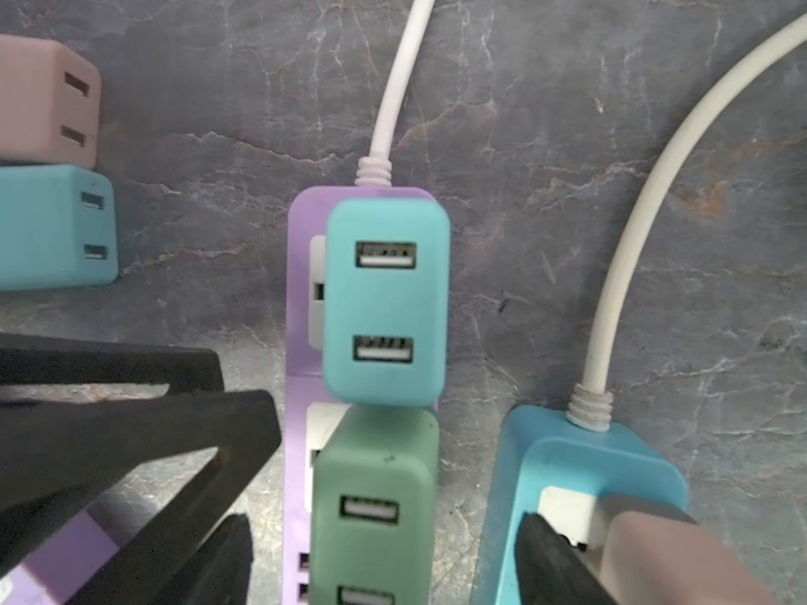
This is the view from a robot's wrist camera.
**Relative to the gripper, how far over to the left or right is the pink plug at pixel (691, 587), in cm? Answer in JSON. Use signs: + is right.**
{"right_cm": 6.5}

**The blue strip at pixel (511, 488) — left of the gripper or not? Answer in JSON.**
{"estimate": false}

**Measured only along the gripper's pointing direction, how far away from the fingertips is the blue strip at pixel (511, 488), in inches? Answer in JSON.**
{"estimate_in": 1.3}

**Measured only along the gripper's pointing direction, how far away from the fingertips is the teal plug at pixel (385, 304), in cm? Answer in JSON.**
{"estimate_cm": 1.6}

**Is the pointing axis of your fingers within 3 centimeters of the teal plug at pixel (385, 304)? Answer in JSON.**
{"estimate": false}

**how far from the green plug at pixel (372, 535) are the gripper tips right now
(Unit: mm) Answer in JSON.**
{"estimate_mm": 6}

